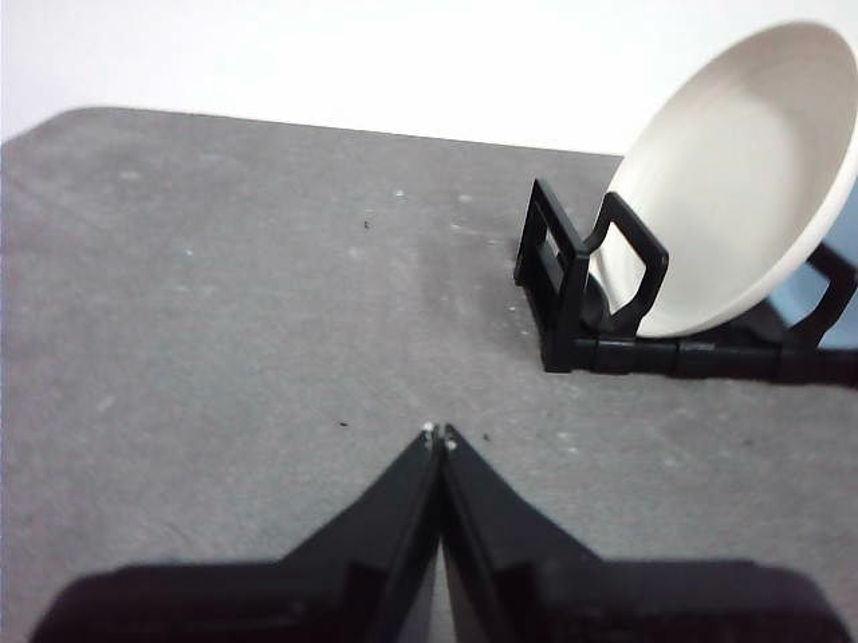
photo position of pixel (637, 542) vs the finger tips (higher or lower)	lower
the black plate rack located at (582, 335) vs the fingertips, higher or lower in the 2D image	higher
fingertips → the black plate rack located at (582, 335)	25.1 cm
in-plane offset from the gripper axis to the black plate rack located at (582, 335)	right by 8.7 cm and down by 6.4 cm
